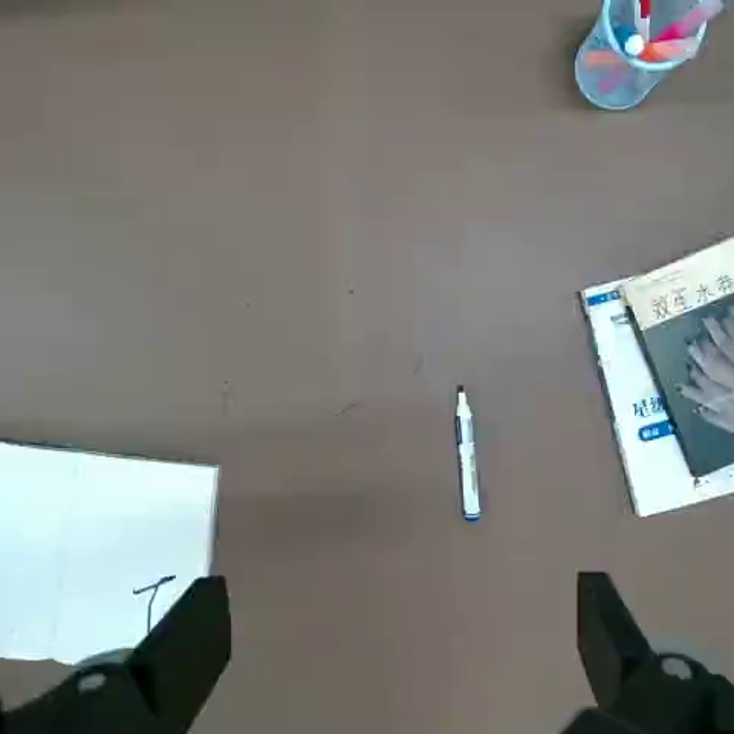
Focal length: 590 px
Prompt: How far must you still advance to be level with the marker at pixel (467, 454)? (Unit: inches)
Response: 17.1 inches.

Prompt: which way to nudge the arm for the marker at pixel (467, 454), left or right
Response: Right.

